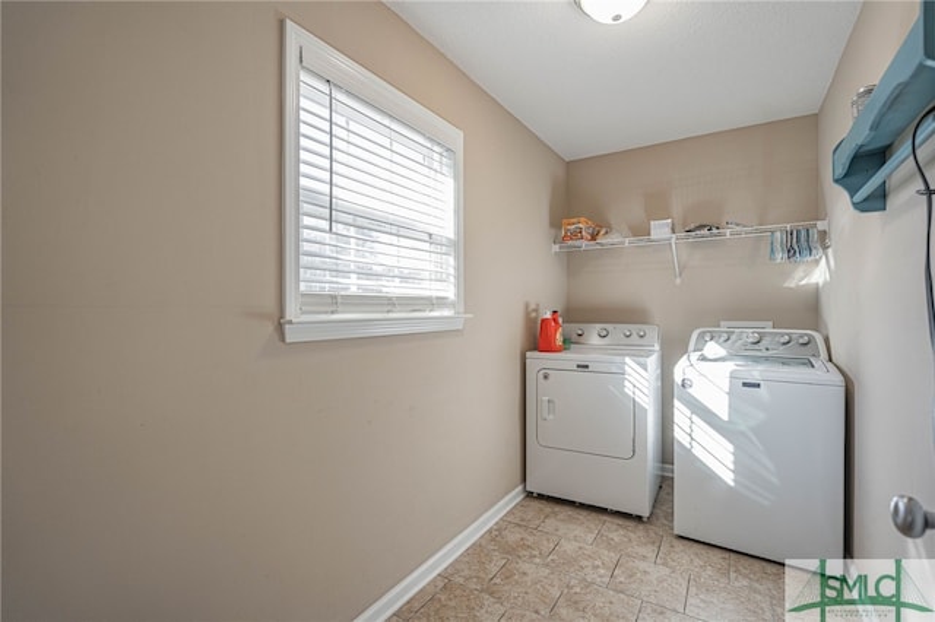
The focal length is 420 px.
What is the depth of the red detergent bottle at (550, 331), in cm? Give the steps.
Opposite edges: (552, 310), (552, 352)
Real size ≈ 27.5 cm
Apparent size = 352 − 310 = 42 px
Distance from the camera = focal length × real size ÷ apparent size = 420 × 27.5 ÷ 42 = 275.0 cm
